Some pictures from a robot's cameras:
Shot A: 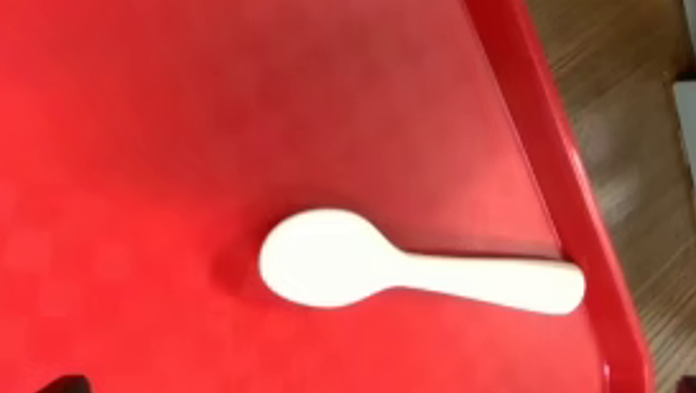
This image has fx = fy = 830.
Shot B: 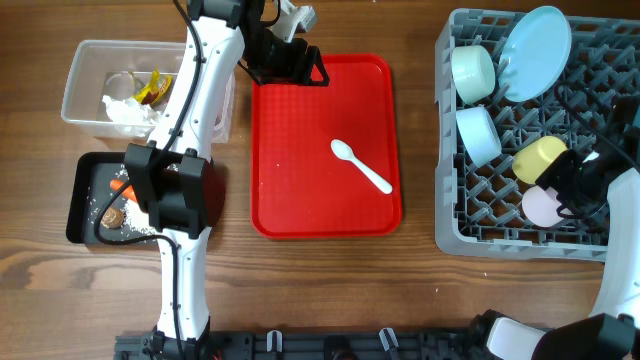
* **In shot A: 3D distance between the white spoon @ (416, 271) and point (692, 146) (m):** 0.17
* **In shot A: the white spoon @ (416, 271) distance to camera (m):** 0.30
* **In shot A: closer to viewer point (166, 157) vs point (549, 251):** point (166, 157)
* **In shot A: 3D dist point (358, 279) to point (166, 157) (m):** 0.08
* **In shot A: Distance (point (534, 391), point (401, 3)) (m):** 0.18
